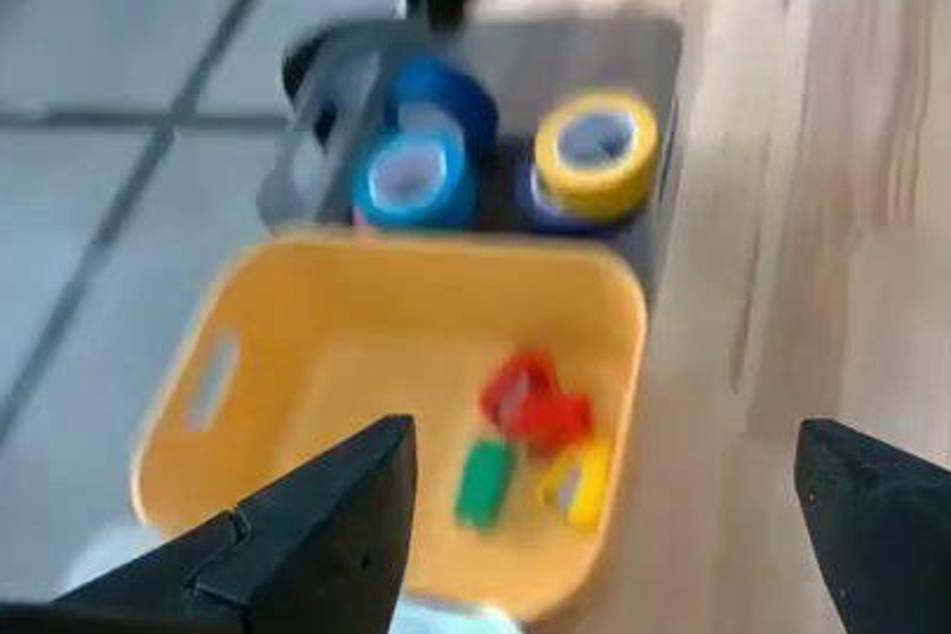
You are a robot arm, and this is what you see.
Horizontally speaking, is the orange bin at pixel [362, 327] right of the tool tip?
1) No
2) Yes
1
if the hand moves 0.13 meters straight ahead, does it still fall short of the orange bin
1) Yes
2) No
1
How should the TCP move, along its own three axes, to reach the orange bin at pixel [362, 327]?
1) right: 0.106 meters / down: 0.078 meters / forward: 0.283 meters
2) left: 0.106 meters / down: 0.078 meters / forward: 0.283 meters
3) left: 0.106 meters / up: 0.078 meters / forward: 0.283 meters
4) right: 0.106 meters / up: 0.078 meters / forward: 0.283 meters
2
